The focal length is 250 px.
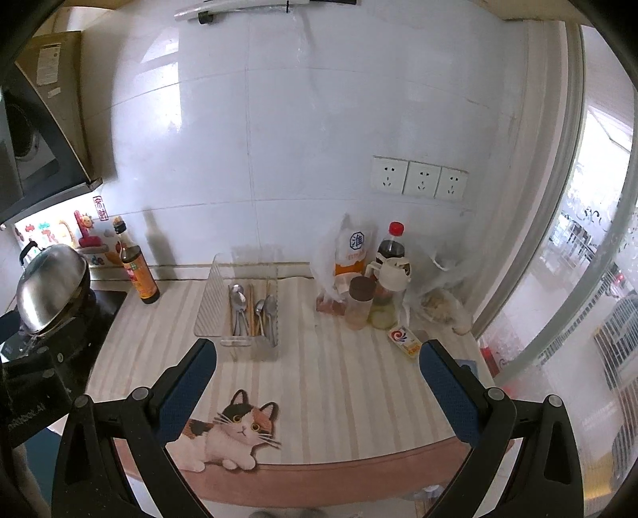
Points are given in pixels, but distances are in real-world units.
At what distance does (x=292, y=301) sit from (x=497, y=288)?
56.2cm

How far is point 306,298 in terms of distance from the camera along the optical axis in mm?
631

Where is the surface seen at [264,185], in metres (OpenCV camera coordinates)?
(-0.117, -0.193, 0.517)

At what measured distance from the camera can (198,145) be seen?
436mm

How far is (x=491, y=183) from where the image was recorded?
48.7 cm

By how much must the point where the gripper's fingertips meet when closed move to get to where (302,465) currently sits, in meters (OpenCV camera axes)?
(-0.026, 0.297, 0.198)

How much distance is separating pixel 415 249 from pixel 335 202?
217mm

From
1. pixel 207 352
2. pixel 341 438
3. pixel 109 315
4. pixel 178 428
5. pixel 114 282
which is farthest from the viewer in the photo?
pixel 114 282

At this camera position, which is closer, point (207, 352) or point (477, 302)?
point (207, 352)

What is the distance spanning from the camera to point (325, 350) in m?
0.52

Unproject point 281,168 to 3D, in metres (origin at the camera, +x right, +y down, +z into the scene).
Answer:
(-0.076, -0.223, 0.494)

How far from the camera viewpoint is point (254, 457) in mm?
332

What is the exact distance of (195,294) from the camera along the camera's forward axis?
0.62 m

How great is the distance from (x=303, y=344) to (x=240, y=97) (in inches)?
21.21

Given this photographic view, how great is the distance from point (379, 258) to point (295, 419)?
36.9cm

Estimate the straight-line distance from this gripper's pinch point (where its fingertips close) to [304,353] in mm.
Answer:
406

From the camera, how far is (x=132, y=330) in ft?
1.65

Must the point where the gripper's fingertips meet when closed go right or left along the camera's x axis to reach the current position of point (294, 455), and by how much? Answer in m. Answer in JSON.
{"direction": "left", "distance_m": 0.040}

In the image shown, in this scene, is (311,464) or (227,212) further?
(227,212)

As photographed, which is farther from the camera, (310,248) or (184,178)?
(310,248)

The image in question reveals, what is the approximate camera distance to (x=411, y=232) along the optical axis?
24.36 inches

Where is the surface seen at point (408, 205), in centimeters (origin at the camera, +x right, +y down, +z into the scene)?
(22.9, -16.4, 56.6)

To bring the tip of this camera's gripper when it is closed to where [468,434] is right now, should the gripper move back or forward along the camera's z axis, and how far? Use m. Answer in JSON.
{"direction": "back", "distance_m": 0.070}

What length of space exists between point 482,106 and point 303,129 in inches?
17.03

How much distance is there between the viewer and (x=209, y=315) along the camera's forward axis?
1.646 ft

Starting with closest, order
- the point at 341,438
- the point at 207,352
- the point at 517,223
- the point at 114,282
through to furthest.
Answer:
the point at 207,352 → the point at 341,438 → the point at 517,223 → the point at 114,282

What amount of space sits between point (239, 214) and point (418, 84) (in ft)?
1.67
